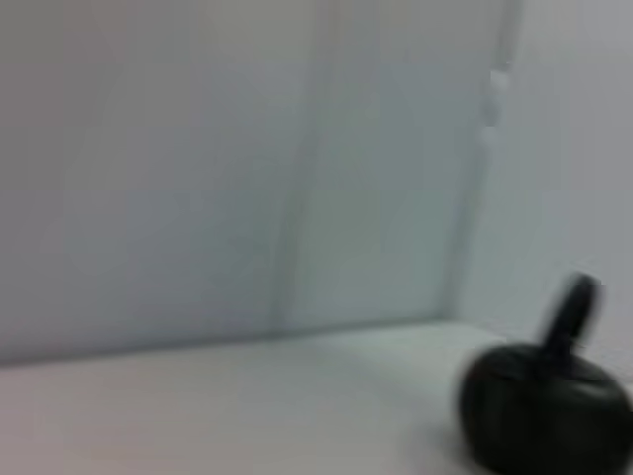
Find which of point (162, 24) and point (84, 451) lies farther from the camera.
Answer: point (162, 24)
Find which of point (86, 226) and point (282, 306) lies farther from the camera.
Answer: point (282, 306)
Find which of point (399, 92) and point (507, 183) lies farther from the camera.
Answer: point (507, 183)
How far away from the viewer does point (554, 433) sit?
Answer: approx. 40.6 centimetres
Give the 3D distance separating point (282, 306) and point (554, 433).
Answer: approx. 33.4 centimetres
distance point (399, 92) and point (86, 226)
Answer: approx. 42.7 centimetres
